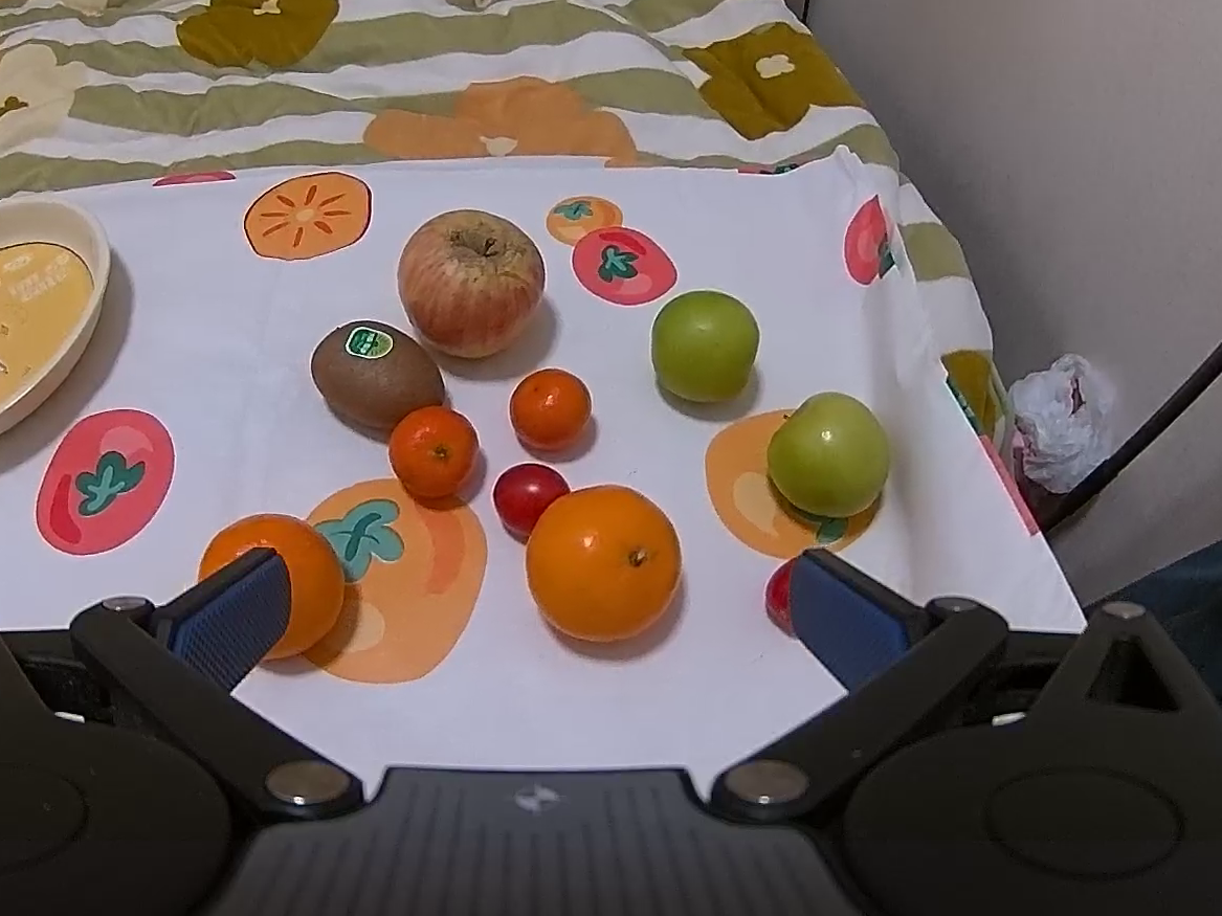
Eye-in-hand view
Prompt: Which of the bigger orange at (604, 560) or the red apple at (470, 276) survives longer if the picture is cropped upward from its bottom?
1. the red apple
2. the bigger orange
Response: 1

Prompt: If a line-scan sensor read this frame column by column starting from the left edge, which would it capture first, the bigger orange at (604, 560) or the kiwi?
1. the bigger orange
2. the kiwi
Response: 2

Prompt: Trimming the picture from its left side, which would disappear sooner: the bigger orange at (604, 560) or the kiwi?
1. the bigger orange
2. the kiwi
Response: 2

